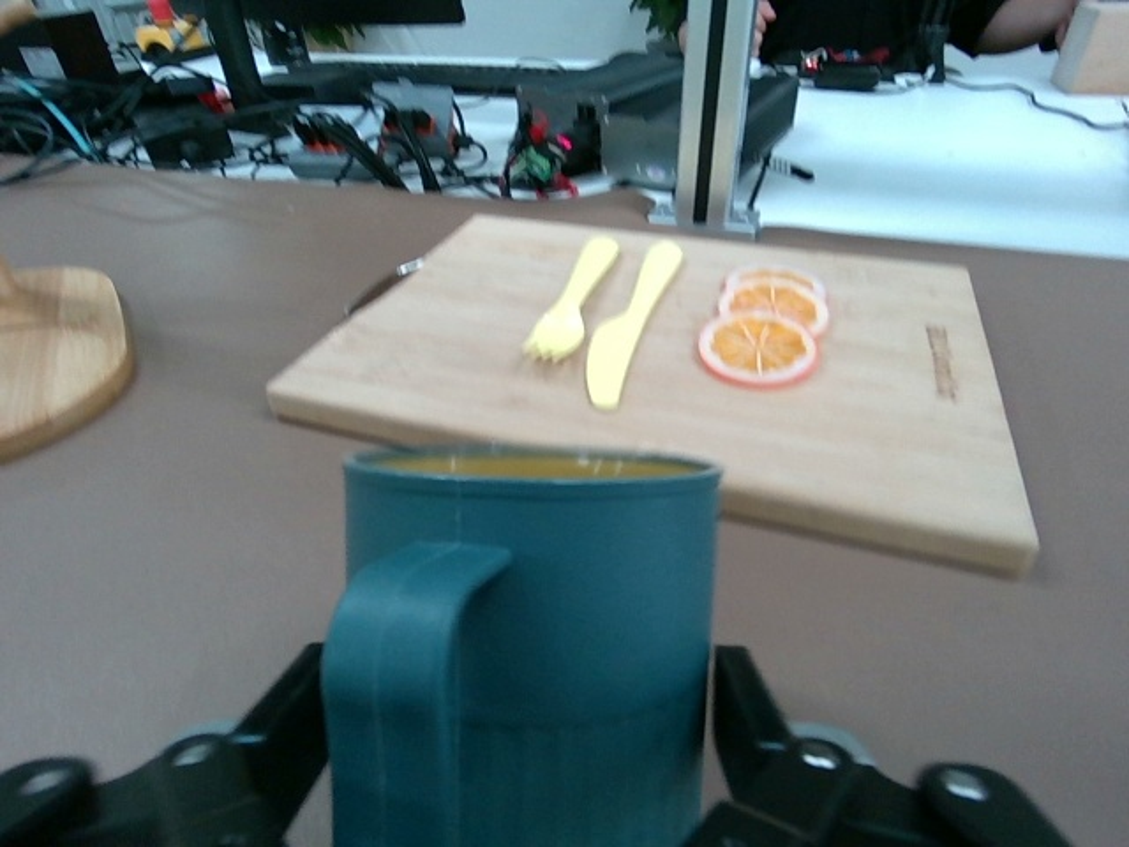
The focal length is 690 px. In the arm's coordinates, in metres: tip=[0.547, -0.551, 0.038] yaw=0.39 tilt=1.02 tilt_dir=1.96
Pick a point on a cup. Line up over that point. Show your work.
Cup: at (515, 660)
Spot straight below the gripper: (527, 689)
Error right in the image: about 0.002 m
Error up in the image: about -0.026 m (as if seen from straight overhead; perspective puts the point's pixel above the landing spot)
Image right, in the arm's axes = (cos(yaw), sin(yaw)) = (cos(0.39), sin(0.39)) = (0.925, 0.380)
Image up, in the arm's axes = (-sin(yaw), cos(yaw)) = (-0.380, 0.925)
Move = error right * image right + error up * image up = 0.002 * (0.925, 0.380) + (-0.026) * (-0.380, 0.925) = (0.012, -0.023) m
Target = tip + move = (0.547, -0.551) + (0.012, -0.023) = (0.559, -0.574) m
Length of the move = sqrt(0.012^2 + (-0.023)^2) = 0.026 m
Lined up to begin with (within 0.02 m)? 0.026 >= 0.02, so no
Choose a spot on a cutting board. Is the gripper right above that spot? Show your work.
Cutting board: at (888, 450)
Spot straight below the gripper: (527, 689)
Error right in the image: about 0.141 m
Error up in the image: about 0.122 m
Image right, in the arm's axes = (cos(yaw), sin(yaw)) = (cos(0.39), sin(0.39)) = (0.925, 0.380)
Image up, in the arm's axes = (-sin(yaw), cos(yaw)) = (-0.380, 0.925)
Move = error right * image right + error up * image up = 0.141 * (0.925, 0.380) + 0.122 * (-0.380, 0.925) = (0.084, 0.166) m
Target = tip + move = (0.547, -0.551) + (0.084, 0.166) = (0.631, -0.385) m
Length of the move = sqrt(0.084^2 + 0.166^2) = 0.186 m
Lined up (within 0.02 m)? 0.186 >= 0.02, so no
